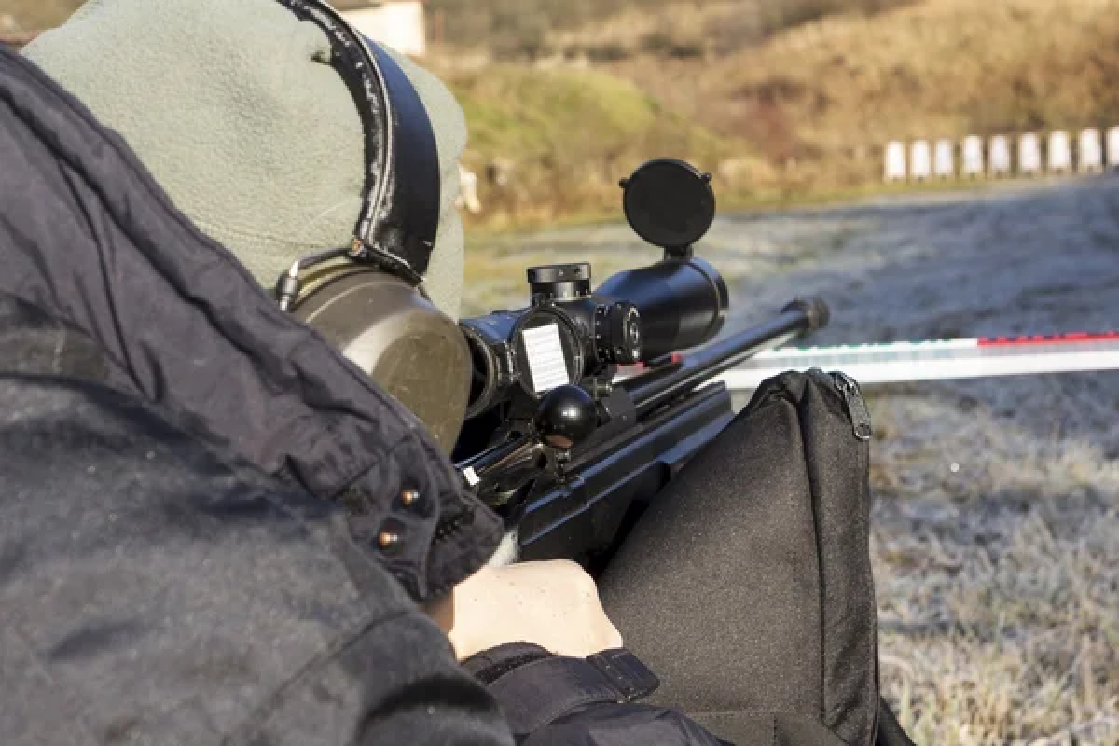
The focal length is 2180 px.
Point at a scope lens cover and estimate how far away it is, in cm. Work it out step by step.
Position in the image: (668, 202)
Edges: (625, 179), (709, 228)
Size in the image = sqrt((709 - 625)^2 + (228 - 179)^2) = 97 px
Physical size ≈ 6.5 cm
Depth = focal length * physical size / size in the image = 2180 * 6.5 / 97 = 146.1 cm
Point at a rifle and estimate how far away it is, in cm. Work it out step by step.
Position in the image: (577, 386)
Edges: (510, 528), (711, 189)
Size in the image = sqrt((711 - 510)^2 + (528 - 189)^2) = 394 px
Physical size ≈ 23.1 cm
Depth = focal length * physical size / size in the image = 2180 * 23.1 / 394 = 127.8 cm
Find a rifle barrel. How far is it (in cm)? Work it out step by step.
Position in the image: (724, 355)
Edges: (633, 400), (827, 306)
Size in the image = sqrt((827 - 633)^2 + (400 - 306)^2) = 216 px
Physical size ≈ 14.8 cm
Depth = focal length * physical size / size in the image = 2180 * 14.8 / 216 = 149.4 cm
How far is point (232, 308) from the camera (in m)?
0.888
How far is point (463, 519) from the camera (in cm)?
92.0
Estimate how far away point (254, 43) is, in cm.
92.8
